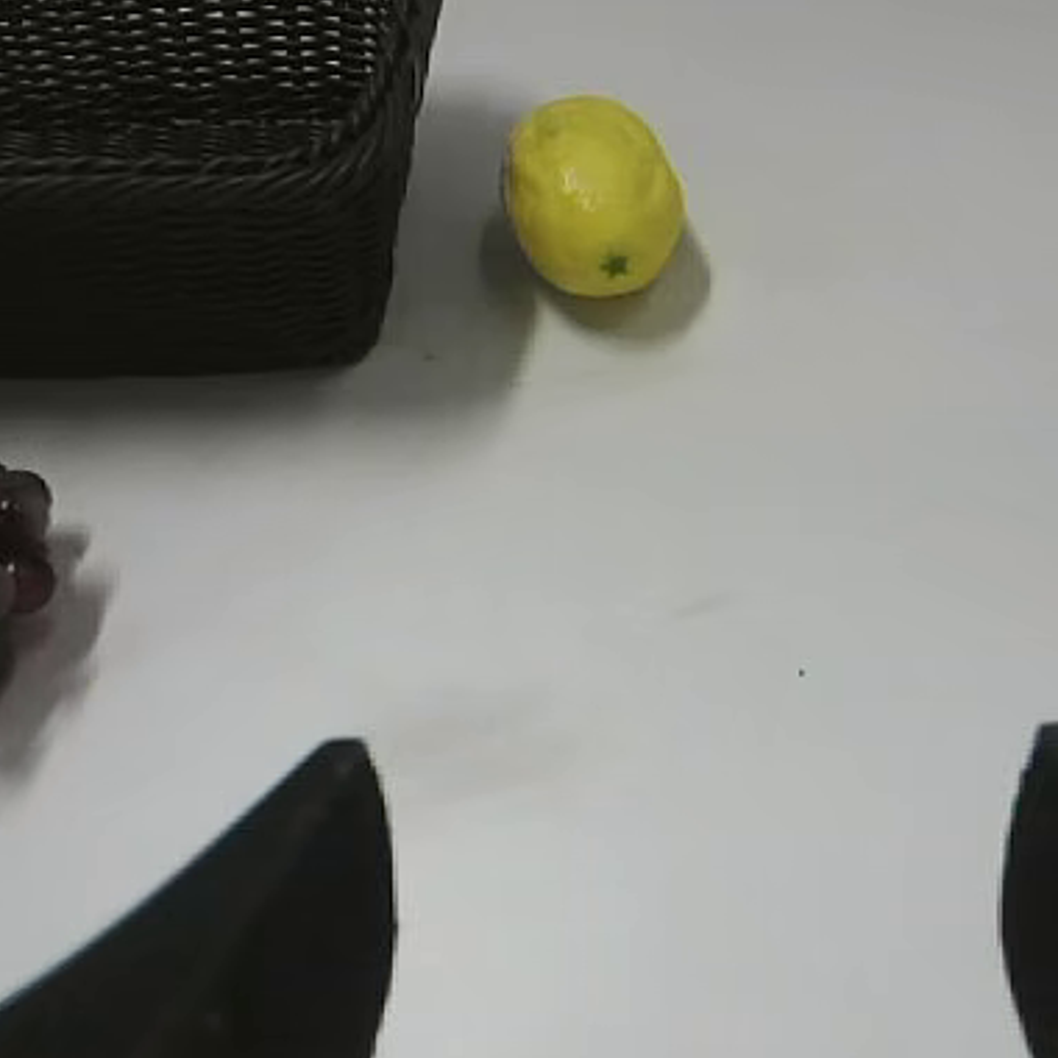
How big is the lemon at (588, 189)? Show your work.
True size ~ 7.7 cm
Opposite edges: (545, 103), (640, 293)
Apparent size = sqrt((640 - 545)**2 + (293 - 103)**2) = 212 px
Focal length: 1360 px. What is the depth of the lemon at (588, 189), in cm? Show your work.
Depth = focal length * true size / apparent size = 1360 * 7.7 / 212 = 49.4 cm
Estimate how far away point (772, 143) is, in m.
0.564
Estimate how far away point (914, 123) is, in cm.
56.2
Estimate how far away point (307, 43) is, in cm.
57.1
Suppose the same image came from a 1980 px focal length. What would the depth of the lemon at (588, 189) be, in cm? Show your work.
Depth = focal length * true size / apparent size = 1980 * 7.7 / 212 = 71.9 cm
